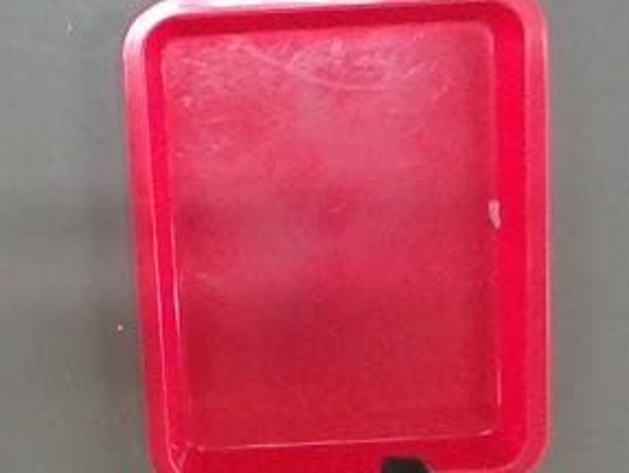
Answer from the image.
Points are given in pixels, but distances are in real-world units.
Measure the point at x=16, y=395 to the point at x=627, y=160, straight line. 44.4 centimeters
what is distance of the point at x=16, y=395 to the camera 57.6 centimeters
At what distance from the camera does the point at x=498, y=452 appear? 60.3 centimeters
Range to the point at x=110, y=150? 54.9 centimeters
Distance from camera to the point at x=533, y=215: does it exceed 40 centimeters? Yes
Give the depth of the point at x=619, y=395 relative to the camera. 62.9 centimeters
For the log: distance between the point at x=110, y=150 and the point at x=198, y=366? 16.0 centimeters
Find the depth of the point at x=198, y=366. 58.5 centimeters
